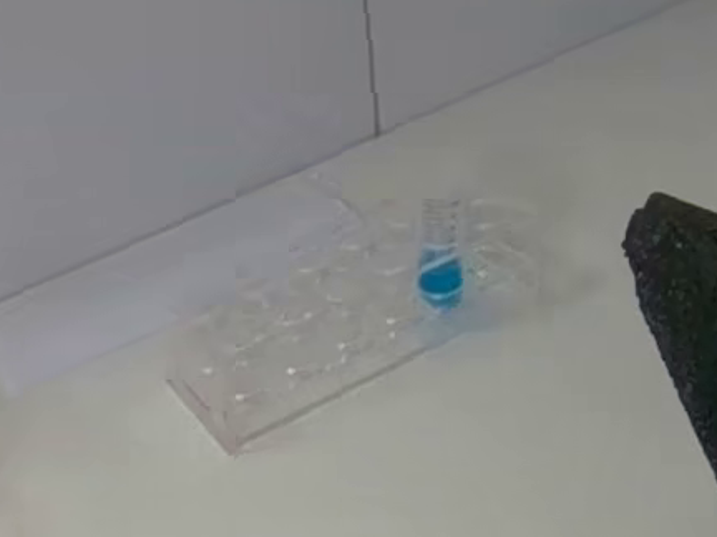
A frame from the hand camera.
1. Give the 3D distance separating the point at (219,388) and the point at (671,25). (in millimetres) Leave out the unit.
575
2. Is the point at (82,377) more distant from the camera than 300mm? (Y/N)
Y
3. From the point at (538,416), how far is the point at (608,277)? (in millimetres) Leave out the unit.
137
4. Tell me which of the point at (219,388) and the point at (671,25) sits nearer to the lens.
point at (219,388)
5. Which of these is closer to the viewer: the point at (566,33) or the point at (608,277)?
point at (608,277)
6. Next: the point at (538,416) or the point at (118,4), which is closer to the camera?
point at (538,416)
